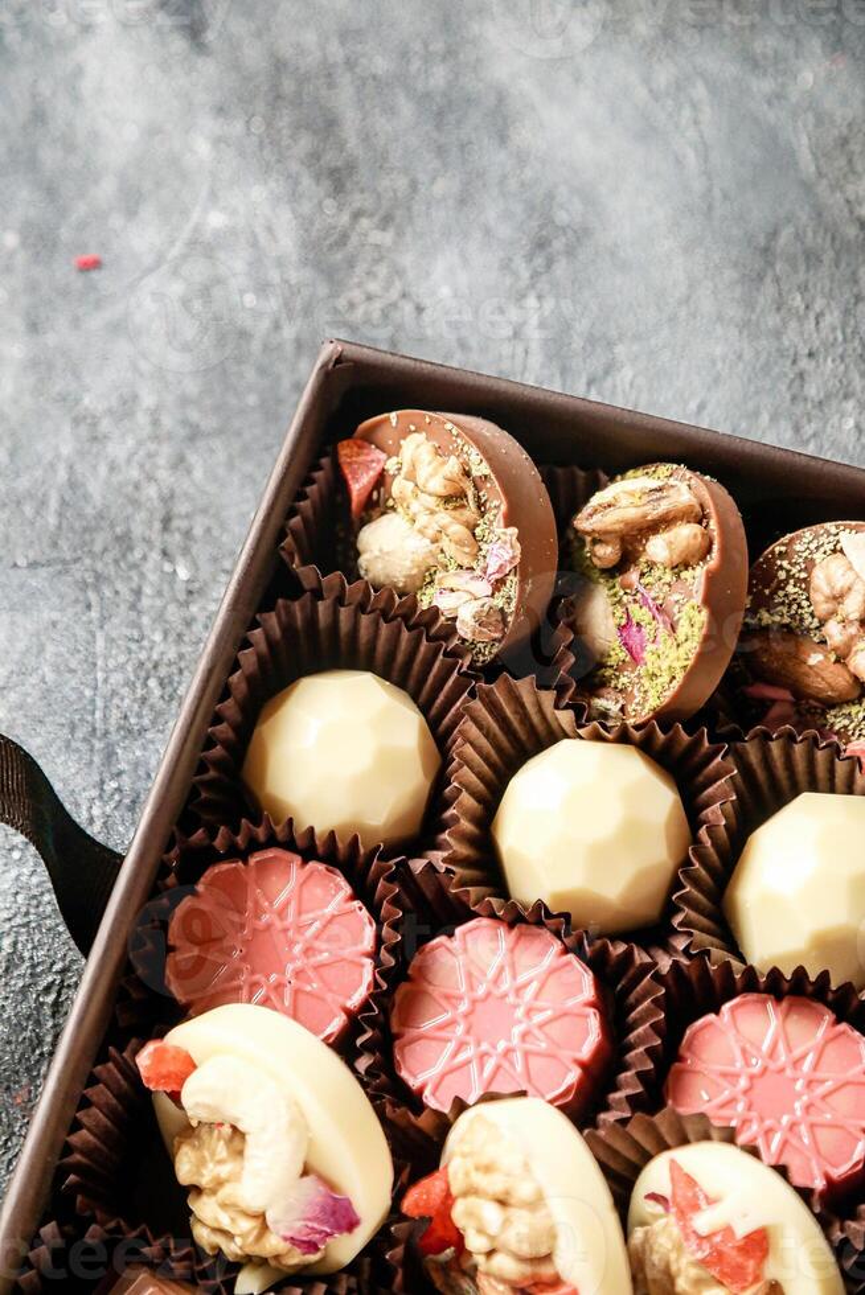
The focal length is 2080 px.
How wide is the assorted chocolate near <269, 1143> from the gripper's point of view, in millimeters? -> 26
What's the end-to-end length of the assorted chocolate near <269, 1143>, in millimeters? -> 37
Hey, how wide's the white chocolate truffle near <315, 1098>, in millimeters? -> 35
